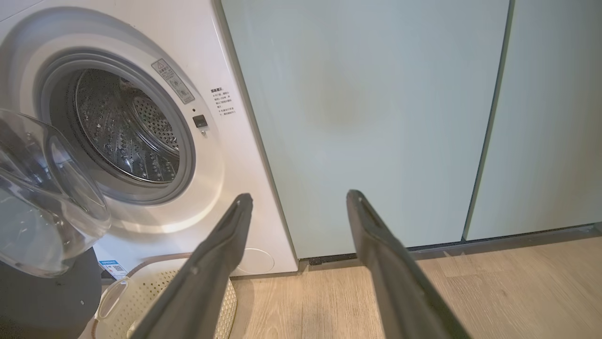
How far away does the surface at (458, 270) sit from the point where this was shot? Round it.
Roughly 58 centimetres.
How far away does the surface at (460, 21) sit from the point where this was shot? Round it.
Roughly 32 centimetres.
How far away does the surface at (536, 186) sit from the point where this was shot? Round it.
Roughly 47 centimetres.
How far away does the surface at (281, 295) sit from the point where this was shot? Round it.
Roughly 61 centimetres.
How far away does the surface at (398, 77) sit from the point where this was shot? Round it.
Roughly 36 centimetres.
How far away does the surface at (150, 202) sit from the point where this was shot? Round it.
Roughly 54 centimetres.
